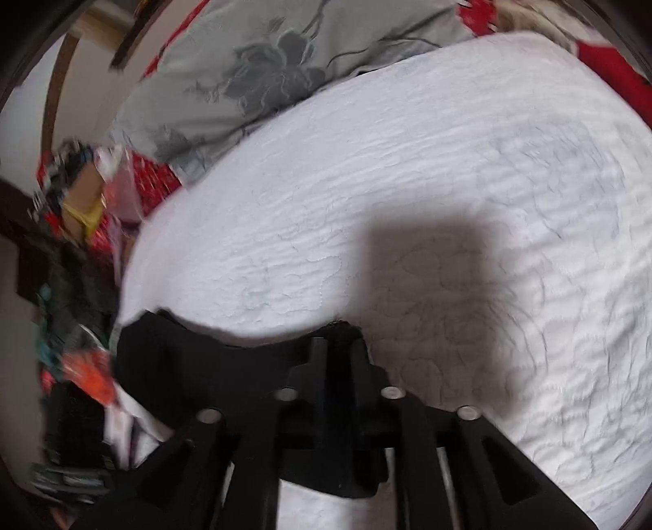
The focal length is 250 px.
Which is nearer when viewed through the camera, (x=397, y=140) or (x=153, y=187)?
(x=397, y=140)

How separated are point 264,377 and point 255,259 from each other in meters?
0.103

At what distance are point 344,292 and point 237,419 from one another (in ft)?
0.348

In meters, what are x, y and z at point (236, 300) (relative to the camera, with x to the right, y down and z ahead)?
(-0.085, 0.019, 0.209)

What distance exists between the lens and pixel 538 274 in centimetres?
9.6

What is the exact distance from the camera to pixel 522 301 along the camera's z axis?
99mm

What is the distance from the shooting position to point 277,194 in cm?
23.1

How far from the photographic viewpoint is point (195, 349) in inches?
8.36

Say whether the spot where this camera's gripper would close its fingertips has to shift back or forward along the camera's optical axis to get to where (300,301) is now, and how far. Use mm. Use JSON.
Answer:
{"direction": "forward", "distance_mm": 43}

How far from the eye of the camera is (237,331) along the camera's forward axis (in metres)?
0.197

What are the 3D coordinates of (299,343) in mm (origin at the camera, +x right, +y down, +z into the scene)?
(-21, 42, 159)

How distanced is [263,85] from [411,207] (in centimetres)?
32.5

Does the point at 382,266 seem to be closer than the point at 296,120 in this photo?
Yes

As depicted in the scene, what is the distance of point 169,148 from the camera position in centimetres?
38.0

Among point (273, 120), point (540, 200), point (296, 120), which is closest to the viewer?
point (540, 200)

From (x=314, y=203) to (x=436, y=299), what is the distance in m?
0.124

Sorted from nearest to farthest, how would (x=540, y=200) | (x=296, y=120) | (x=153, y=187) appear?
(x=540, y=200) → (x=296, y=120) → (x=153, y=187)

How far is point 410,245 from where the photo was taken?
14.4 centimetres

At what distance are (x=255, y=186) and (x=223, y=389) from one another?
214mm

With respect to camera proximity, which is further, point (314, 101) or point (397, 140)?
point (314, 101)

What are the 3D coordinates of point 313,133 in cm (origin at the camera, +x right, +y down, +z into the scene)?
(-2.1, -16.3, 24.4)

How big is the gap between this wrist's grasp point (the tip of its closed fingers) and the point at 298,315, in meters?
0.049

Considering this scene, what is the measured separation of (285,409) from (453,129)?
0.677 feet

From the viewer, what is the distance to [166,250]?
14.91 inches

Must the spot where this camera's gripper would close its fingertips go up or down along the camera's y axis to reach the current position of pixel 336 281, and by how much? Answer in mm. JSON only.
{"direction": "up", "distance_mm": 35}

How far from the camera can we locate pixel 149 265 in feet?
1.418

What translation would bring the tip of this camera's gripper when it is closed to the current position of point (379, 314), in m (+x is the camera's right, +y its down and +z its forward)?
(0.026, -0.016, 0.014)
